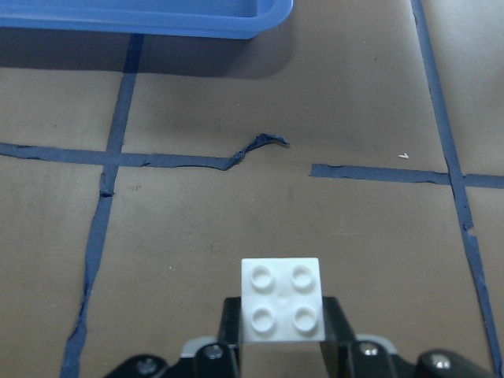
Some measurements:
To fit around the block, the fingers should spread 31 millimeters.
The distance between the camera and the block comes out to 144 millimeters.
